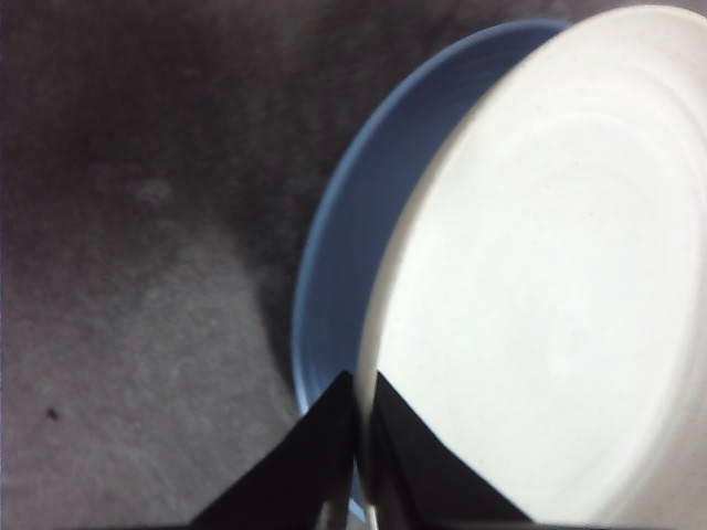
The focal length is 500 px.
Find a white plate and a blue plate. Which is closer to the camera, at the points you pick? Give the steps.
White plate: at (536, 309), depth ≈ 14.5 cm
Blue plate: at (391, 151), depth ≈ 17.2 cm
Comparison: 14.5 < 17.2
Answer: white plate
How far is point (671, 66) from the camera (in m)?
0.15
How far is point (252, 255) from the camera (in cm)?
16.4
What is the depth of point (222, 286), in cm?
16.1
